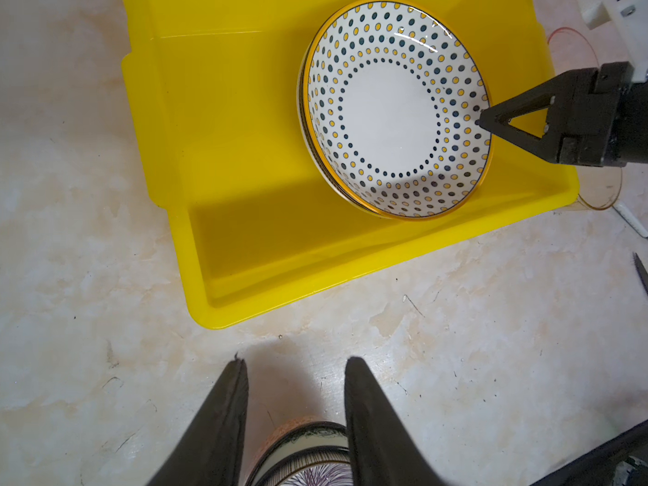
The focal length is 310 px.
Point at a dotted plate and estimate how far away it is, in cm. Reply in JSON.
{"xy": [393, 91], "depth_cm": 32.7}
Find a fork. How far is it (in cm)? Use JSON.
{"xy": [635, 223], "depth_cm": 46.3}
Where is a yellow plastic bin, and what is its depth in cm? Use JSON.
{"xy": [228, 8], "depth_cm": 27.6}
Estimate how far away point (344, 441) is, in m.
0.23
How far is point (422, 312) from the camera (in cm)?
34.7
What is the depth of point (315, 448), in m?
0.22
